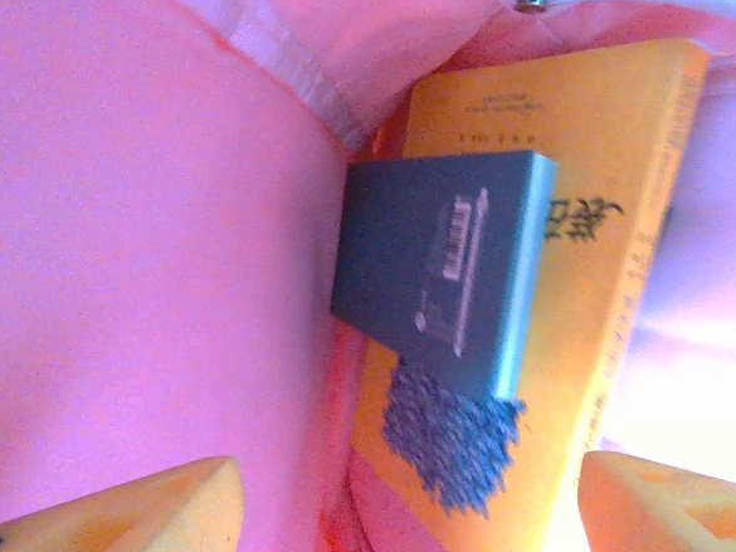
After swapping the positions of the yellow book seen at x=604, y=216 and the blue book seen at x=440, y=284 in an editor, which side of the blue book seen at x=440, y=284 is the yellow book seen at x=604, y=216 on, right or left? -> left
Cutting a strip off one side of this photo to lose the blue book seen at x=440, y=284 but keep the yellow book seen at x=604, y=216, which side should I cut, left or right? -> left
